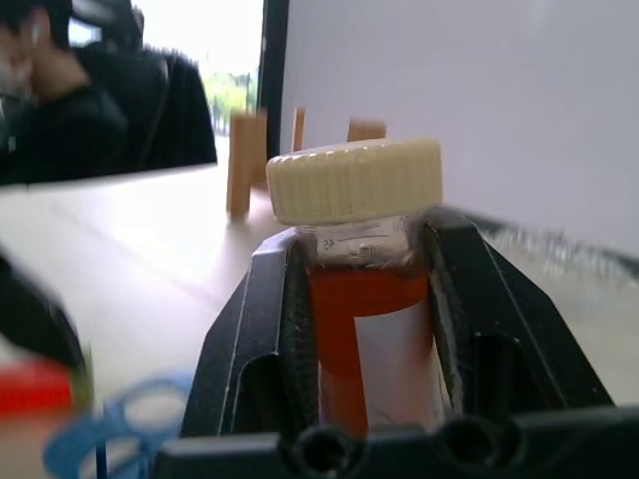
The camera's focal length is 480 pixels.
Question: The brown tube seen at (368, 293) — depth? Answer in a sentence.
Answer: The brown tube seen at (368, 293) sits 8.9 centimetres from the camera.

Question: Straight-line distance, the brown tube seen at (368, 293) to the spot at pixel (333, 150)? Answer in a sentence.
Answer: As the crow flies, the brown tube seen at (368, 293) to the spot at pixel (333, 150) is 2.7 centimetres.

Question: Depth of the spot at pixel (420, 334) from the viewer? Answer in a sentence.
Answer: The spot at pixel (420, 334) has a depth from the camera of 9.3 centimetres.

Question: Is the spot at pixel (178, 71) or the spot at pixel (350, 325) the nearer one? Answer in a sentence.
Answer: The spot at pixel (178, 71) and the spot at pixel (350, 325) differ in depth, and the closer of them is the spot at pixel (350, 325).

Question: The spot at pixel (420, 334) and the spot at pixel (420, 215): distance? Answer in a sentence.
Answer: The distance from the spot at pixel (420, 334) to the spot at pixel (420, 215) is 2.3 centimetres.

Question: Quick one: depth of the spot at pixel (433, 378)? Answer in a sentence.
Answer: From the lens, the spot at pixel (433, 378) is about 9.9 centimetres away.

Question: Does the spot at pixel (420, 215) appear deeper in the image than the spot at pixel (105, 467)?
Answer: No.

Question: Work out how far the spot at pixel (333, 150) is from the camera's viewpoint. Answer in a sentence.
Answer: The depth of the spot at pixel (333, 150) is 8.1 centimetres.

